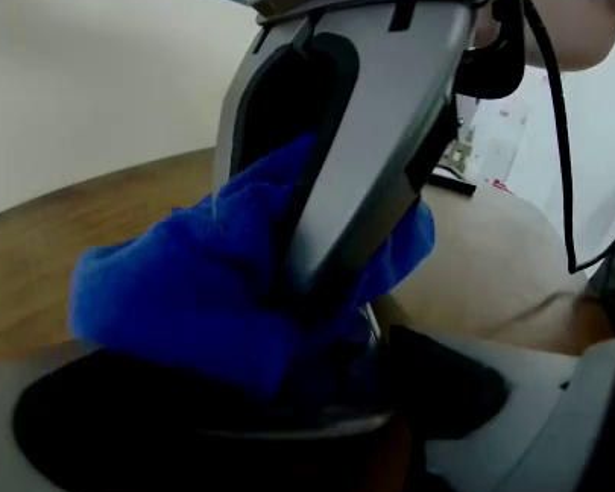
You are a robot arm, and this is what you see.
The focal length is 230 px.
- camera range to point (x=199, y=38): 23.8 cm.
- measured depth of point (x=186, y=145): 31.5 cm.
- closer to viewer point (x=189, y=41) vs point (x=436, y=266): Point (x=436, y=266).
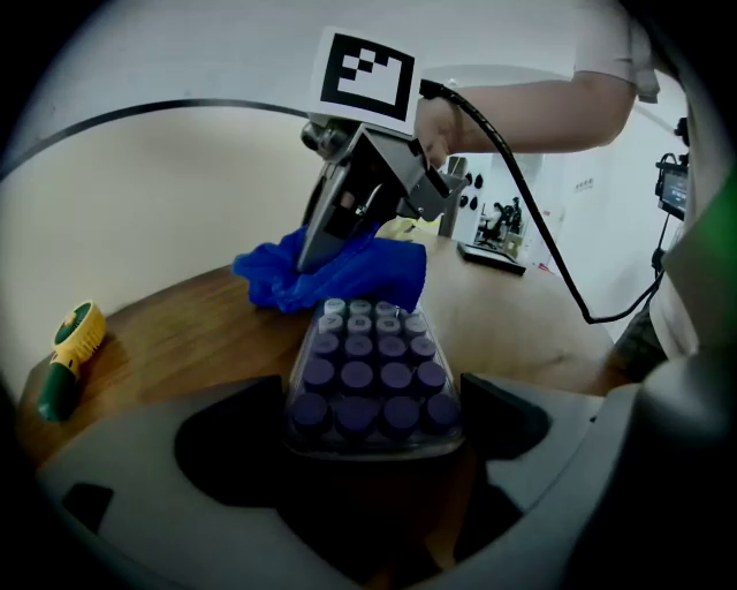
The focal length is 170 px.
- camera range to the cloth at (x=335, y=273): 13.8 cm.
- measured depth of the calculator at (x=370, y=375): 9.7 cm.
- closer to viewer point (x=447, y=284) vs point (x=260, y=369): Point (x=260, y=369).
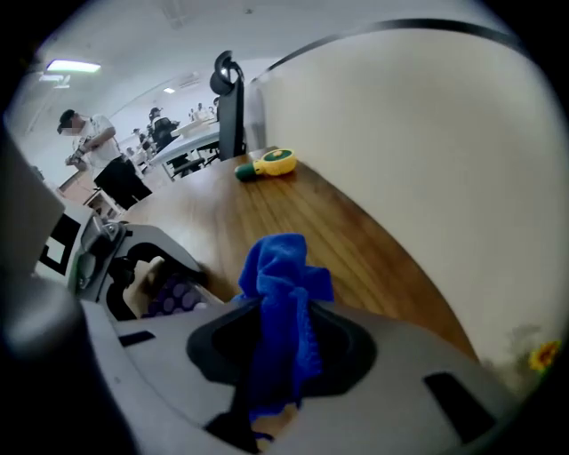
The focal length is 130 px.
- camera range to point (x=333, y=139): 21.2 cm.
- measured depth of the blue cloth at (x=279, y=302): 8.7 cm.
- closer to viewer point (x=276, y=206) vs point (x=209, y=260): Point (x=209, y=260).
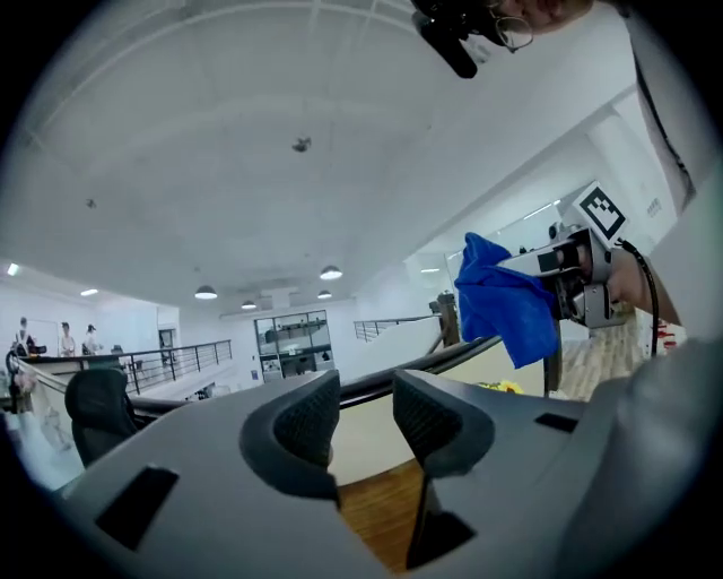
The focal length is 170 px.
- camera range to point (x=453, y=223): 214.8 cm.
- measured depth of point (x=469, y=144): 142.5 cm.
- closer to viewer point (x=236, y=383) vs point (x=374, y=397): Point (x=374, y=397).
